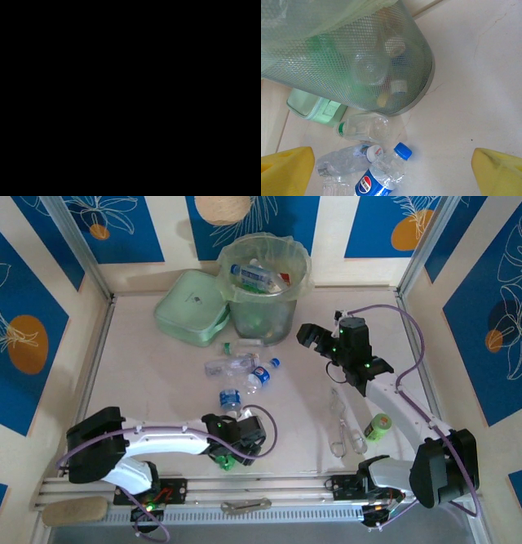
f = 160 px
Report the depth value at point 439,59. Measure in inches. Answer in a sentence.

That's 13.4 in.

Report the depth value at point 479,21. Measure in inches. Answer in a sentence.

That's 12.4 in.

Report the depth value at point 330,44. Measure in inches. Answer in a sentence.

That's 6.7 in.

